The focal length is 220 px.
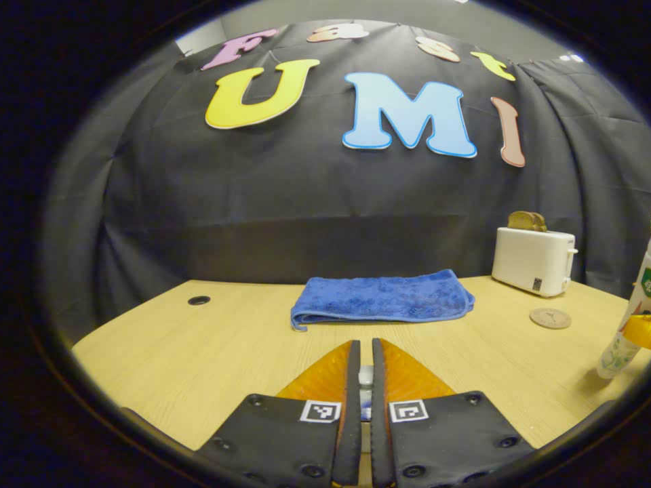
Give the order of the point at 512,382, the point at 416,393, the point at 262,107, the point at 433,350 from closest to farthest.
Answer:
the point at 416,393
the point at 512,382
the point at 433,350
the point at 262,107

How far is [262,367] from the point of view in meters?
0.24

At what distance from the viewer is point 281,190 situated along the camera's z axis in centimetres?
50.9

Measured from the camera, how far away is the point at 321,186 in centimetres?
50.1

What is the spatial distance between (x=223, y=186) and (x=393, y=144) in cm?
45.5

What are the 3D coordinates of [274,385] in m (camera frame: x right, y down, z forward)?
(-0.069, 0.187, 0.201)

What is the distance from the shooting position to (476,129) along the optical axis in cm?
44.5

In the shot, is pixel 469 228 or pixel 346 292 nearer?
pixel 346 292

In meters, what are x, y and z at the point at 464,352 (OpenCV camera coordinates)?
(0.185, 0.173, 0.217)

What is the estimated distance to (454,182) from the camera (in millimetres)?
476

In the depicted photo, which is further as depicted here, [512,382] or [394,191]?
[394,191]

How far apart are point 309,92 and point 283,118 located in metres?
0.12

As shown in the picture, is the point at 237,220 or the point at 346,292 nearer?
the point at 346,292

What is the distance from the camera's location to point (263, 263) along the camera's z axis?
56.1cm

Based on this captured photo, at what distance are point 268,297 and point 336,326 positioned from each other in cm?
21.4

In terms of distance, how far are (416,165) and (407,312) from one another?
1.303 ft

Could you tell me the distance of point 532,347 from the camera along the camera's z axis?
168 millimetres

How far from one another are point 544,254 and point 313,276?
0.57m

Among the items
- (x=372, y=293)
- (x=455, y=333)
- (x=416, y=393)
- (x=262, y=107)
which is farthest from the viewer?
(x=262, y=107)

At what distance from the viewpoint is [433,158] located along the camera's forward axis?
18.48 inches

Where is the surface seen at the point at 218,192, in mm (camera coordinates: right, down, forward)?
(-294, -154, 520)

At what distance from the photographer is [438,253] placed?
0.51 m
